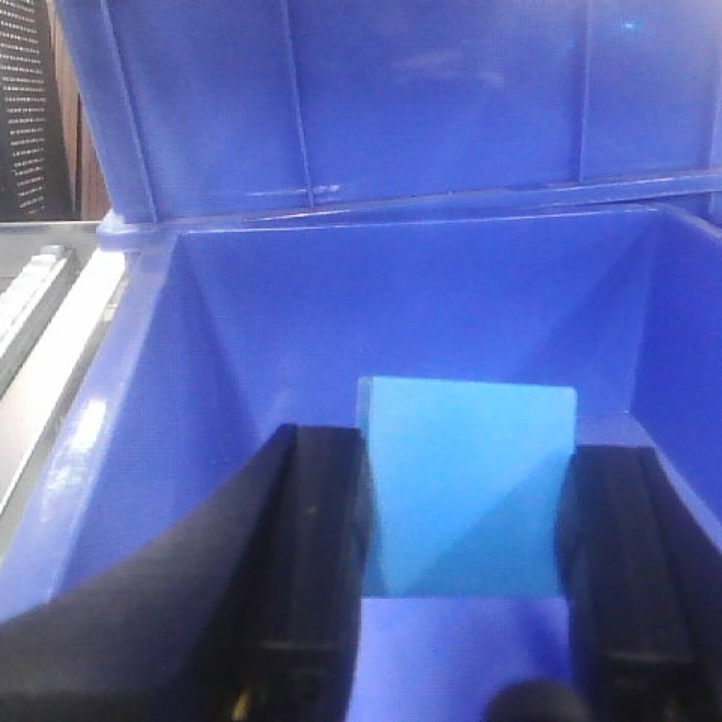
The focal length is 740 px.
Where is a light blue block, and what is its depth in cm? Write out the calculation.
Location: (470, 458)
Edges: (467, 382), (467, 594)
Size in pixels = 594 - 382 = 212 px
Physical size ~ 3.3 cm
Distance from the camera = focal length * physical size / size in pixels = 740 * 3.3 / 212 = 11.5 cm
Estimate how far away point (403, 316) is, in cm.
49.5
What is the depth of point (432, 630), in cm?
38.9
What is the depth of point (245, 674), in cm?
7.5
